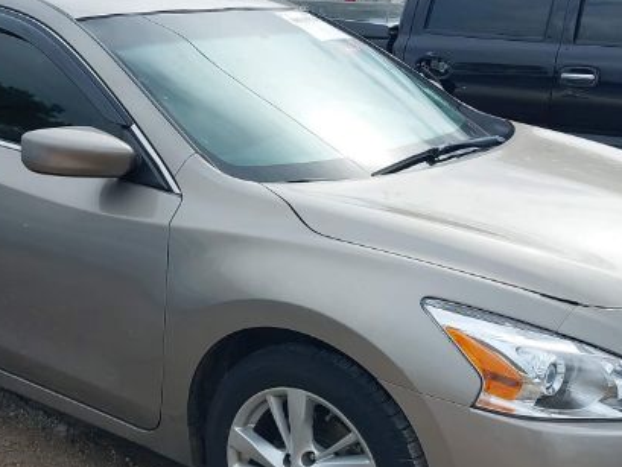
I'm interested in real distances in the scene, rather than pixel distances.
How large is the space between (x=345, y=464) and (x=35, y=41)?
1802 millimetres

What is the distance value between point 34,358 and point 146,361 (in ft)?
1.77

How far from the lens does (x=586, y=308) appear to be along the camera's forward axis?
265 cm

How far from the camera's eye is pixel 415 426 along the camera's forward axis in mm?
2698

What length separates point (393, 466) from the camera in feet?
8.98

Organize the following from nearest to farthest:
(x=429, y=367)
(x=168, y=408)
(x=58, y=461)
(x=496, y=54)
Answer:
(x=429, y=367), (x=168, y=408), (x=58, y=461), (x=496, y=54)

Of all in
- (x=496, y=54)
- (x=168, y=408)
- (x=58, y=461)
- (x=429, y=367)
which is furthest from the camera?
(x=496, y=54)

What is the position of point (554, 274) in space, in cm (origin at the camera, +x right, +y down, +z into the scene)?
(60, 10, 273)

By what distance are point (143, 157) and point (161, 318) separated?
1.63ft

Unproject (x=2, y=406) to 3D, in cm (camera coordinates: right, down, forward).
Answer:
(-122, 69, 431)

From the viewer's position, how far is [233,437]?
310 centimetres

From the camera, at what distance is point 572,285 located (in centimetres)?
270

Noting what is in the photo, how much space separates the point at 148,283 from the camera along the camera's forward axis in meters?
3.22

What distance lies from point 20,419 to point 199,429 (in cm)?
121

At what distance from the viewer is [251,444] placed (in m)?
3.05

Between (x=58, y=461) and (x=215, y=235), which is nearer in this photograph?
(x=215, y=235)

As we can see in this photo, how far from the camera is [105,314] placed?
3.34m

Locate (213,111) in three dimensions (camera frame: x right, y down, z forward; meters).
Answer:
(-0.30, -0.38, 3.45)

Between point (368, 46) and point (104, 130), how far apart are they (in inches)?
55.9

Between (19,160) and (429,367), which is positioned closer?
(429,367)

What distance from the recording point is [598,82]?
6.15 meters

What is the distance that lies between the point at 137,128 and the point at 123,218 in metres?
0.28
